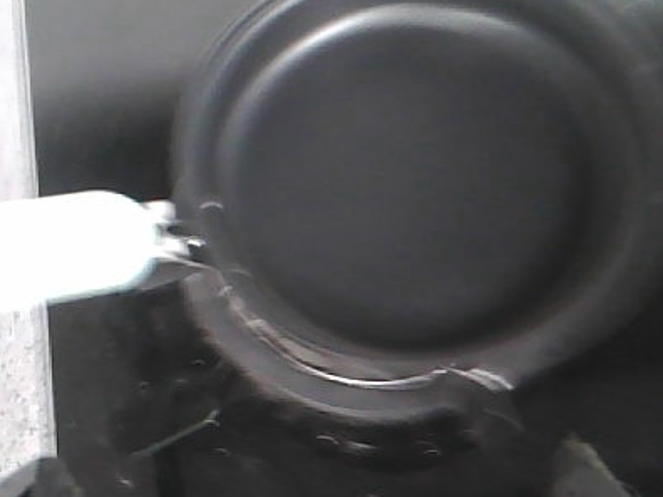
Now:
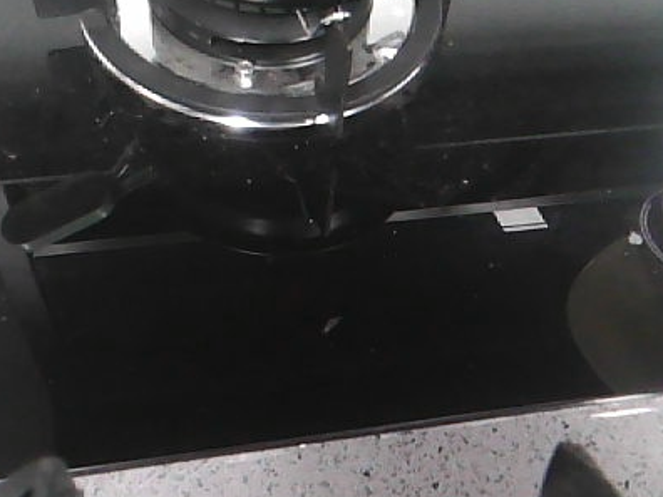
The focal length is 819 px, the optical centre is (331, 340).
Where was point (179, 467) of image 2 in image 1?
out of view
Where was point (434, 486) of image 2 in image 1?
out of view
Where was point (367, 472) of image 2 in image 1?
out of view
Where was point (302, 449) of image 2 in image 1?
out of view
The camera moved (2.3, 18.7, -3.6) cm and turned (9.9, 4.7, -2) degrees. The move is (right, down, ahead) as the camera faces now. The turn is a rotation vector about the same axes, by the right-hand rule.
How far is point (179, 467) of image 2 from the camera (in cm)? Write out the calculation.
Same point in image 1: out of view, so can't triangulate
Depth by eye ~ 28.4 cm
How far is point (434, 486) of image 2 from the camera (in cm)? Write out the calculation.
Same point in image 1: out of view, so can't triangulate
Depth by eye ~ 28.9 cm
